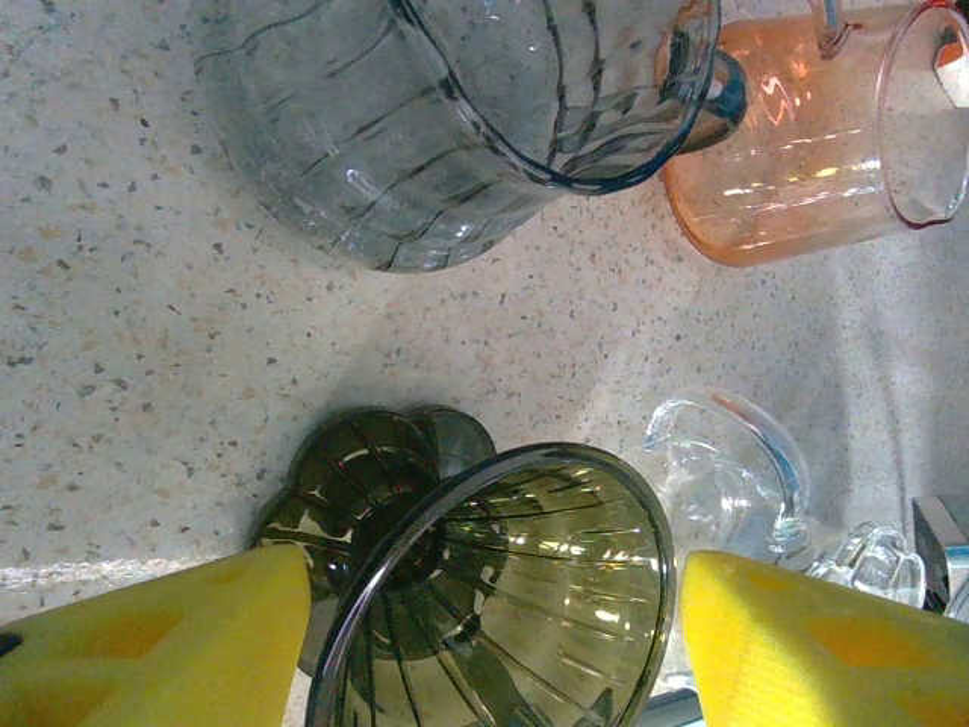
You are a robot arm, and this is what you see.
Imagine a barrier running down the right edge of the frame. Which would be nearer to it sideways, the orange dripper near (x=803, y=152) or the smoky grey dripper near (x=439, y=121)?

the orange dripper

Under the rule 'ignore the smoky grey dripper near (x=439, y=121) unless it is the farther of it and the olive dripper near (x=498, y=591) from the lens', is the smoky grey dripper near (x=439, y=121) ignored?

yes

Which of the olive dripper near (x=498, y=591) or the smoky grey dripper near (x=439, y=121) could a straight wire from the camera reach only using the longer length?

the olive dripper

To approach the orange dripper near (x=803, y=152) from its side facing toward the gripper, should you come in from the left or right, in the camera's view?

left

